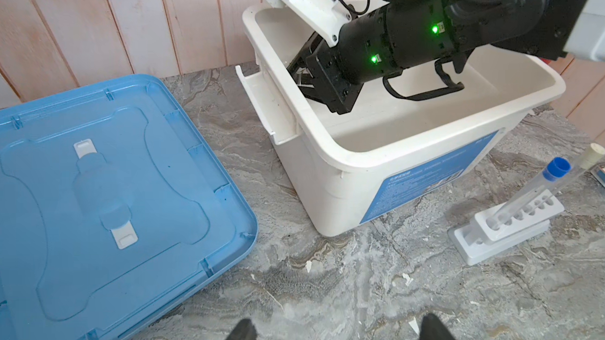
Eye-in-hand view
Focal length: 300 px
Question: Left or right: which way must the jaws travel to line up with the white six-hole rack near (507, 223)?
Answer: right

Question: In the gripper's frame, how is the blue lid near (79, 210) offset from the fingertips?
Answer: left by 283 mm, then down by 108 mm, then forward by 218 mm

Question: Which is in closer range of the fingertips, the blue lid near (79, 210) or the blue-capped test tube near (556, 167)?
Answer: blue-capped test tube

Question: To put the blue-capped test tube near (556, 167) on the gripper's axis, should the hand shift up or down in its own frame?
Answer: down

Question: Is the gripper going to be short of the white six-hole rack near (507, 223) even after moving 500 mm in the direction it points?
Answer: no

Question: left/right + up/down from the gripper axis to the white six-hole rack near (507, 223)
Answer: right by 215 mm, then down by 143 mm

